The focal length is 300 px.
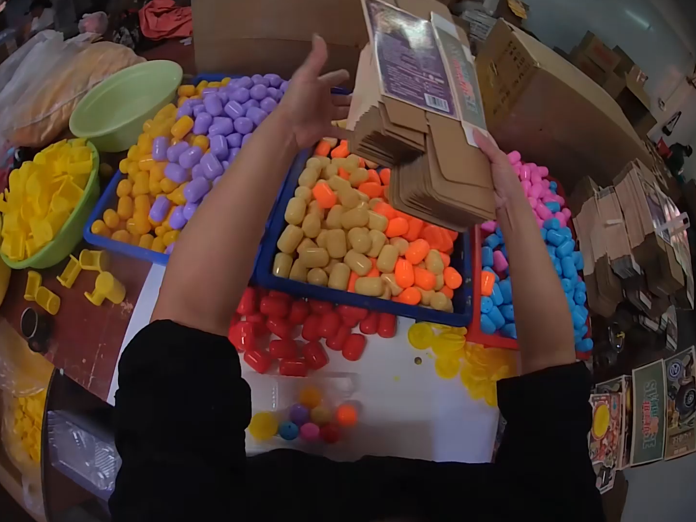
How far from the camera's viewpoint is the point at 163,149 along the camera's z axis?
1.456 feet

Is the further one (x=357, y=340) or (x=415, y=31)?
(x=357, y=340)

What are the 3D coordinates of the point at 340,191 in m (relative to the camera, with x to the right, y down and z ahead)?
(-0.014, -0.128, 0.535)

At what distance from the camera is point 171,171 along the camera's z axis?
0.453 meters

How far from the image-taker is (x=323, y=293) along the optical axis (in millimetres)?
473

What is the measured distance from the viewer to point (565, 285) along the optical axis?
515mm

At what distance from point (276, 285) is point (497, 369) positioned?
0.443 m

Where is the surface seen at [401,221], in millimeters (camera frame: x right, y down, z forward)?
(95, -70, 522)

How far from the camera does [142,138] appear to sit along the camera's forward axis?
476mm

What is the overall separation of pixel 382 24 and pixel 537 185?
59.9cm

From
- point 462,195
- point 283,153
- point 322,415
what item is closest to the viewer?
point 283,153

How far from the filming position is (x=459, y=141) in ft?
1.059

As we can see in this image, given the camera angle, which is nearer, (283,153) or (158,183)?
(283,153)

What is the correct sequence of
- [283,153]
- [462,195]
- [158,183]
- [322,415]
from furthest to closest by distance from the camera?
[158,183]
[322,415]
[462,195]
[283,153]

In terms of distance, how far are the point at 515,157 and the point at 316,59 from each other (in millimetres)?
665

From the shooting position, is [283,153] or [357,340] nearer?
[283,153]

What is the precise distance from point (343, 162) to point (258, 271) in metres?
0.317

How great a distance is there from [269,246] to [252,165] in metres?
0.218

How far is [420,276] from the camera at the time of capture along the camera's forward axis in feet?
1.597

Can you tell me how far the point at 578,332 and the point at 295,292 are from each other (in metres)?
0.592

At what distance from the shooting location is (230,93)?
509 millimetres

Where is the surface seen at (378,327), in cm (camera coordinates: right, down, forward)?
(5.3, 11.5, 50.9)

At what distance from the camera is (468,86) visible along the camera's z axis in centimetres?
34.7
